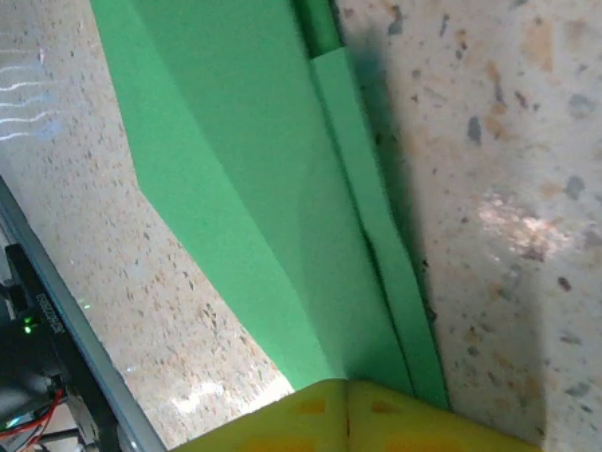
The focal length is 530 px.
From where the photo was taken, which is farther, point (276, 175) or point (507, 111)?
point (276, 175)

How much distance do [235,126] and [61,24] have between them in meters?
0.117

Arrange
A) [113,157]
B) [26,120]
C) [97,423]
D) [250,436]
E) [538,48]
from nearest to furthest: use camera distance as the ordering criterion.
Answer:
[538,48] → [250,436] → [113,157] → [26,120] → [97,423]

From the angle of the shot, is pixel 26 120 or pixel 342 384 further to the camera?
pixel 26 120

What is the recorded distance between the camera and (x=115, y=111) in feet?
0.510

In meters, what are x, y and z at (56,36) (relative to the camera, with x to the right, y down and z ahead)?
(-0.083, -0.065, 0.183)

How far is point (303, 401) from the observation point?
82 mm

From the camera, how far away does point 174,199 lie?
0.134 metres

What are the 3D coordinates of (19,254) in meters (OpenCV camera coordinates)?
(-0.211, 0.021, 0.412)

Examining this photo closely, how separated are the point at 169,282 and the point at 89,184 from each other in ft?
0.220

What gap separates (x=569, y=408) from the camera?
5.9cm

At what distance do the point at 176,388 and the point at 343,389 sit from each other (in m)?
0.121

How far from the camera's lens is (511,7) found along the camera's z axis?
0.051 m

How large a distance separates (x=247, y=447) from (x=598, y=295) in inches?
1.87

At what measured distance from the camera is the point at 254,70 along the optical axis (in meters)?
0.083

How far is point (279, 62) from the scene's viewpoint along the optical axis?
3.11 inches

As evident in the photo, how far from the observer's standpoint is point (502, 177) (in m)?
0.057

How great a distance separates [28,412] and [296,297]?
1.055ft

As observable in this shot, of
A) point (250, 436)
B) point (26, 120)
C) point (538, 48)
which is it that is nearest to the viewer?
point (538, 48)

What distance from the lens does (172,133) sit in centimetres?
12.4

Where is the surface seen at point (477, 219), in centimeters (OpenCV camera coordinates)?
(2.1, -0.1, 6.2)

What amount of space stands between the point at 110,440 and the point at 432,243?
0.305 meters

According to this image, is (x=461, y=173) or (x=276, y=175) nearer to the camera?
(x=461, y=173)
